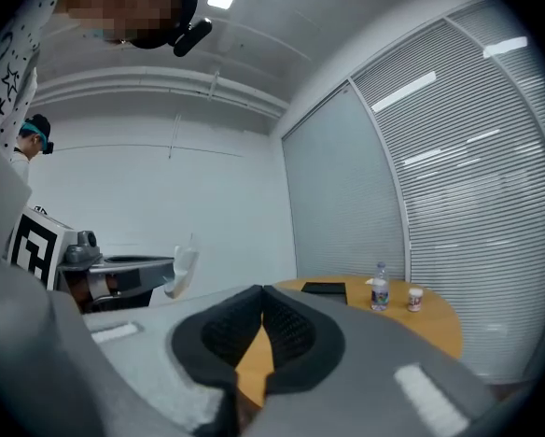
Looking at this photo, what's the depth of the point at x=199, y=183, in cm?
141.0 centimeters.
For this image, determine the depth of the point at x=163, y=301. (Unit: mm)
1036 millimeters.
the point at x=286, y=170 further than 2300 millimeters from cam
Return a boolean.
False
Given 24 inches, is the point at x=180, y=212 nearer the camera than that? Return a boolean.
False
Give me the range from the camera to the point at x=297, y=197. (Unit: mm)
1599 millimeters.
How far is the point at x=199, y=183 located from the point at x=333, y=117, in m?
1.552 meters.
